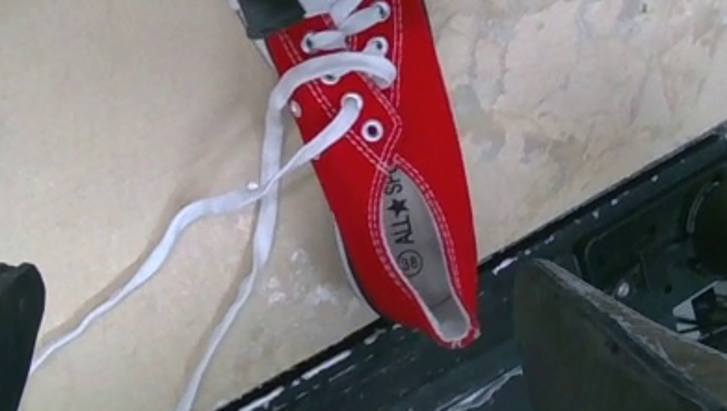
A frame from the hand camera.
Question: What's the 3D distance the surface at (409, 34) to the surface at (287, 43)?
Answer: Roughly 5.8 cm in a straight line.

Question: Going by depth from the camera, is the surface at (274, 66) the nearer one relative to the surface at (447, 357)? Write 1 for yes and 0 for no.
Answer: 1

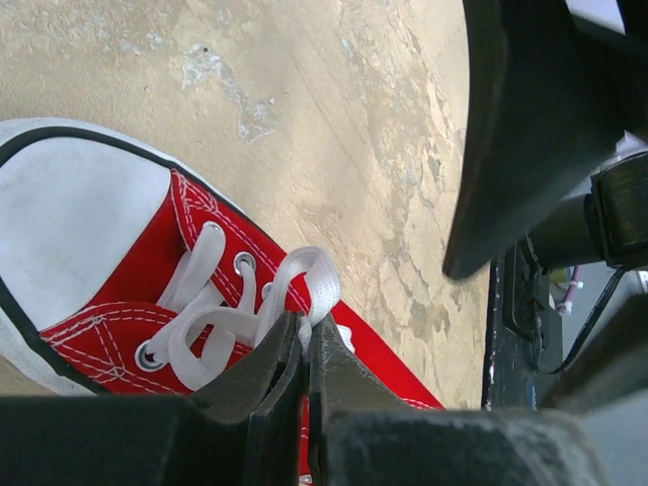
Question: What's the 3D distance the surface at (638, 429) to the surface at (263, 88)?
Answer: Roughly 60.8 cm in a straight line.

Question: Going by depth from the camera, is the surface at (642, 454) the nearer one relative to the surface at (262, 83)? Write 1 for yes and 0 for no.
Answer: 0

